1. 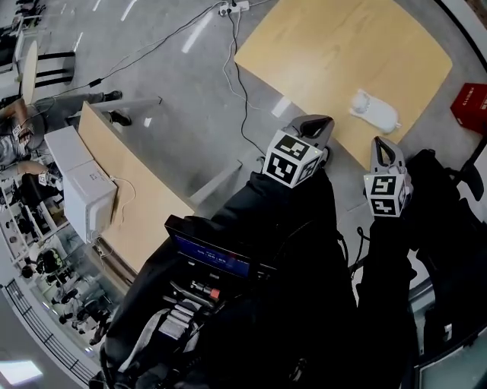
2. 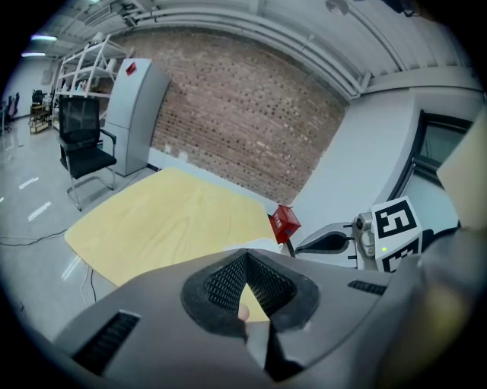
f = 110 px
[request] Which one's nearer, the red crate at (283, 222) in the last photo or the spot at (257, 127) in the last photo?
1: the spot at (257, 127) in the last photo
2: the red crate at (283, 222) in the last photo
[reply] 2
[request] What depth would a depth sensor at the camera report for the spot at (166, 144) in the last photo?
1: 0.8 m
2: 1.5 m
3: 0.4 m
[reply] 2
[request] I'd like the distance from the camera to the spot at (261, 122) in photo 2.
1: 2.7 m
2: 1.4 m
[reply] 2
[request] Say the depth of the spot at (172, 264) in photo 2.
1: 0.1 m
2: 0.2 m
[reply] 2
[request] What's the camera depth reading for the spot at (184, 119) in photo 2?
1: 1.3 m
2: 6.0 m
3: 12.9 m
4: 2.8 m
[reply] 1
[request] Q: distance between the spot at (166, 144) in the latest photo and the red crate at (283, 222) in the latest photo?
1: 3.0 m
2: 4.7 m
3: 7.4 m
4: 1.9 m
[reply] 4
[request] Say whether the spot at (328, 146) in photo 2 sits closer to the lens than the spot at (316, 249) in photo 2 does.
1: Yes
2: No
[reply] 2
